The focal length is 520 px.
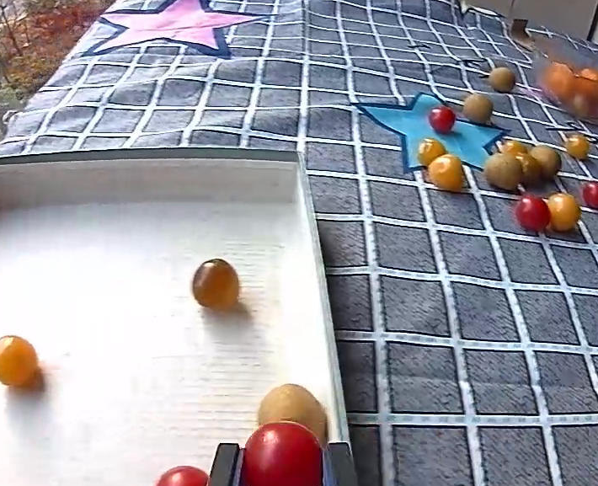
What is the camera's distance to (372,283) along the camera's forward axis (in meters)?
0.263

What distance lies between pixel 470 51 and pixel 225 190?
39.8 cm

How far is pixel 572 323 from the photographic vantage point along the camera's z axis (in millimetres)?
258

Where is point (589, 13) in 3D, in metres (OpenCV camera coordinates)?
(0.983, -0.827, 1.463)

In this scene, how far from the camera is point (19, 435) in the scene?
0.585ft

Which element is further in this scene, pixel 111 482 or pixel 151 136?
pixel 151 136

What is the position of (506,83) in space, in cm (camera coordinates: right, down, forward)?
(20.1, -16.1, 46.6)

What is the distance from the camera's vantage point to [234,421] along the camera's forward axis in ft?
0.643

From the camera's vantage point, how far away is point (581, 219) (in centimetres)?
33.3

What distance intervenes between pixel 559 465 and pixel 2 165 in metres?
0.332

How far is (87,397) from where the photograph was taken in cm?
19.5

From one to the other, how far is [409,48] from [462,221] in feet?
0.970

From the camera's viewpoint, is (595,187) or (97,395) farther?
(595,187)

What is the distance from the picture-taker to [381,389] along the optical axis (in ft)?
0.712

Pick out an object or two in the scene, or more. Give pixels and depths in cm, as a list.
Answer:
- yellow tomato (14, 361): 18.7 cm
- white tray (120, 189): 28.9 cm
- red cherry tomato (281, 464): 10.6 cm

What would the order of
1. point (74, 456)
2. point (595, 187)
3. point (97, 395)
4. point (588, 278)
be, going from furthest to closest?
point (595, 187)
point (588, 278)
point (97, 395)
point (74, 456)

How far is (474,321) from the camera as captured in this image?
253mm

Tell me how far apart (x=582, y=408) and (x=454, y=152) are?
0.707 feet
